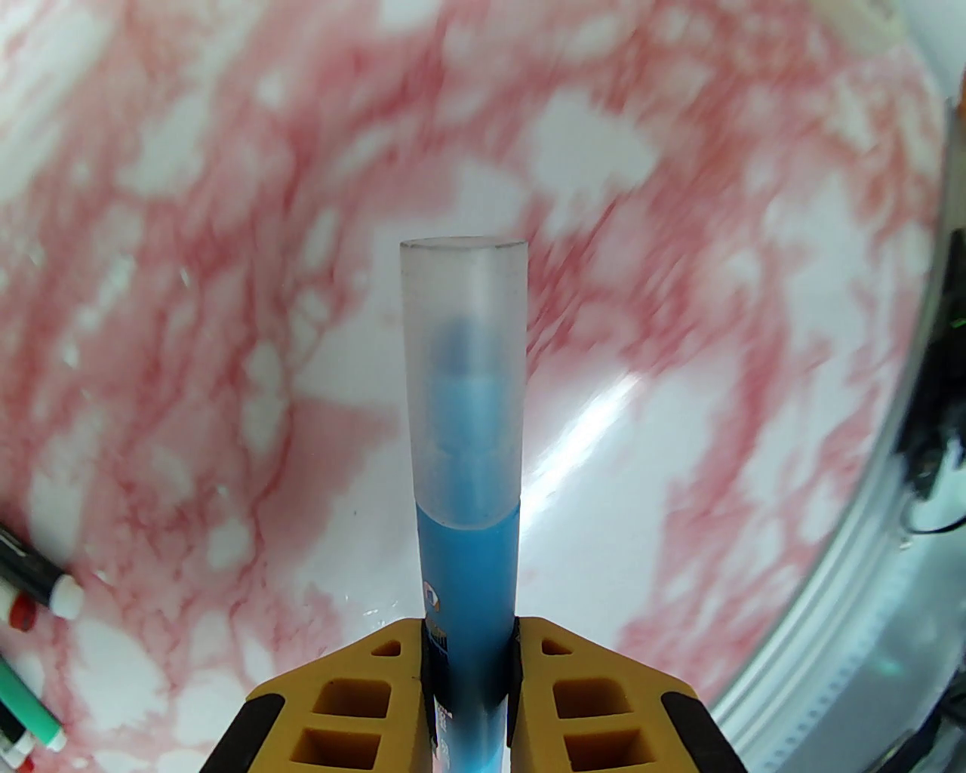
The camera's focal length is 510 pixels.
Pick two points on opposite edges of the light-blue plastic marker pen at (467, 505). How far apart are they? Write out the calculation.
Real span ≈ 1.4 cm
Edge pixels: (416, 505), (518, 505)
Apparent span = 518 - 416 = 102 px
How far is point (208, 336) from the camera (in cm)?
12.6
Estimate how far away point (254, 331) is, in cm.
12.9
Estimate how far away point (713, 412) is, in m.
0.163
